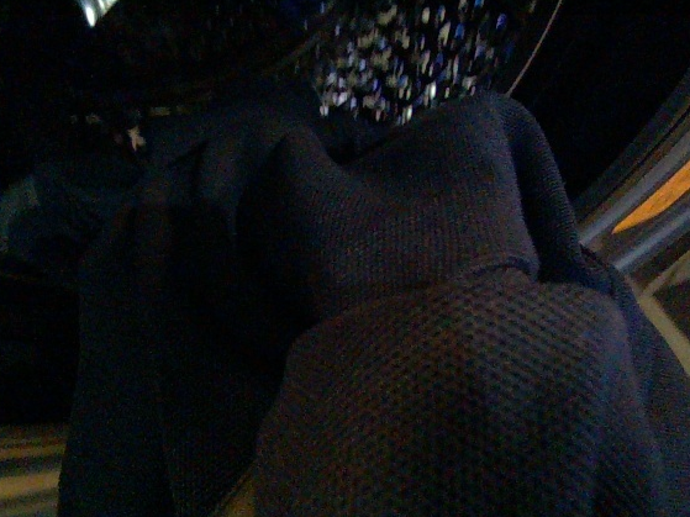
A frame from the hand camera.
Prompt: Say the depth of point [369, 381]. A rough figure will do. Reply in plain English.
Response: It's about 6cm away.

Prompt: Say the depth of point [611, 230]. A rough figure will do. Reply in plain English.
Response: It's about 27cm away.

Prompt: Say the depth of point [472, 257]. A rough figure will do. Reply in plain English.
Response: It's about 7cm away.

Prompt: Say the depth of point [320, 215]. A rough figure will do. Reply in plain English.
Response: It's about 8cm away.

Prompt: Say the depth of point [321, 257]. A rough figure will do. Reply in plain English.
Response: It's about 7cm away.

